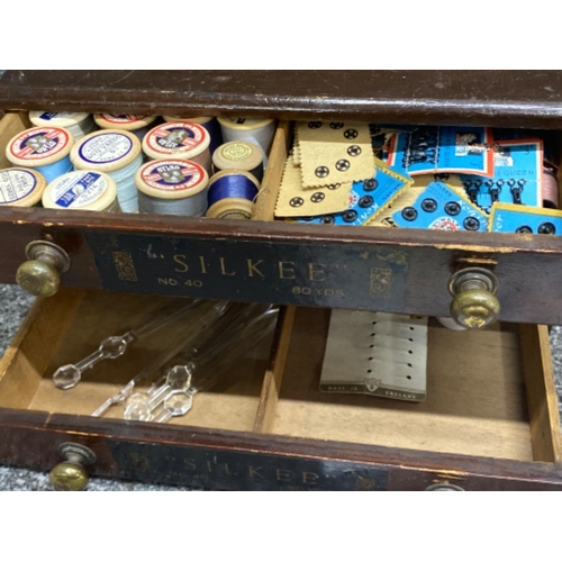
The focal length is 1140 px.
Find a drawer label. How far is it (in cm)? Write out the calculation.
Location: (254, 271)
Edge pixels: (97, 260), (405, 280)
Span in pixels = sqrt((405 - 97)^2 + (280 - 260)^2) = 309 px
Real span ≈ 11.7 cm
Distance = focal length * real span / span in pixels = 1140 * 11.7 / 309 = 43.2 cm
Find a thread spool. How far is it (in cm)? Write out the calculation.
Location: (112, 161)
Edge pixels: (90, 133), (137, 210)
Span in pixels = sqrt((137 - 90)^2 + (210 - 133)^2) = 90 px
Real span ≈ 3.7 cm
Distance = focal length * real span / span in pixels = 1140 * 3.7 / 90 = 46.9 cm
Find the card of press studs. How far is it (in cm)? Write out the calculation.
Location: (375, 355)
Edge pixels: (326, 350), (426, 361)
Span in pixels = sqrt((426 - 326)^2 + (361 - 350)^2) = 101 px
Real span ≈ 4.8 cm
Distance = focal length * real span / span in pixels = 1140 * 4.8 / 101 = 54.2 cm
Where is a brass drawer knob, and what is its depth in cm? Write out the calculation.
Location: (474, 298)
Edge pixels: (470, 268), (478, 328)
Span in pixels = sqrt((478 - 470)^2 + (328 - 268)^2) = 61 px
Real span ≈ 2.2 cm
Distance = focal length * real span / span in pixels = 1140 * 2.2 / 61 = 41.1 cm
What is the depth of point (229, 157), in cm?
47.6
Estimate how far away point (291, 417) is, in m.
0.520
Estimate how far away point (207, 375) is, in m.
0.535
